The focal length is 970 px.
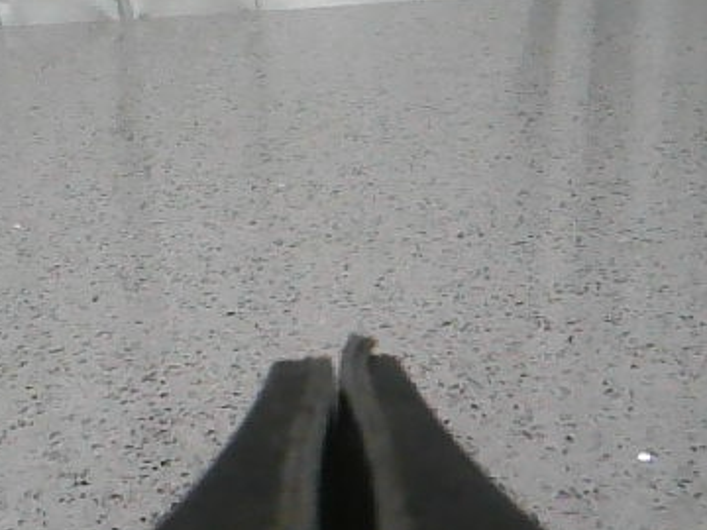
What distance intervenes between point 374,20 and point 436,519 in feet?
1.846

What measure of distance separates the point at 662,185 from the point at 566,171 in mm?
37

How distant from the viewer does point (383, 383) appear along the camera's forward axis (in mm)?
104

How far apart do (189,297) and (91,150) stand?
157 mm

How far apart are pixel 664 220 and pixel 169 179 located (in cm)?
19.8

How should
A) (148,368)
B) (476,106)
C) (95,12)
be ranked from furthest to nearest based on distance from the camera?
(95,12), (476,106), (148,368)

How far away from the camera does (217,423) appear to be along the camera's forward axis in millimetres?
256

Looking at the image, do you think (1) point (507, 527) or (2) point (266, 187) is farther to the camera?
(2) point (266, 187)

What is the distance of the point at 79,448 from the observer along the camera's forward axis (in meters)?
0.251

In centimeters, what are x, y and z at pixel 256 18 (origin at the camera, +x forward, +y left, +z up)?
(63.7, 6.5, 16.5)

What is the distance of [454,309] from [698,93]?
22.6 cm

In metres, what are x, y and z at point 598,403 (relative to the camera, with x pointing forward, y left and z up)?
(0.255, -0.063, -0.036)

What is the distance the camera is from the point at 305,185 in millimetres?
390

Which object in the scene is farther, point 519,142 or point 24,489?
point 519,142

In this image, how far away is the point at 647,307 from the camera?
29.4cm

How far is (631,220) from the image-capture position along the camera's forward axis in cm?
34.6

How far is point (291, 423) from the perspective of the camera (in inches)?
3.72

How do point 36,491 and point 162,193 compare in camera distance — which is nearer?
point 36,491

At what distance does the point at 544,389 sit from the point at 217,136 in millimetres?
237

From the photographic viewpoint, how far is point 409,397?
10.1 centimetres

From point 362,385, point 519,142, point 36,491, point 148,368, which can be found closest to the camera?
point 362,385

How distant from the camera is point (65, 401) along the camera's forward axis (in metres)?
0.269

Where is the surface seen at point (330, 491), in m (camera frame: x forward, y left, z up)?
(0.101, 0.002, -0.023)
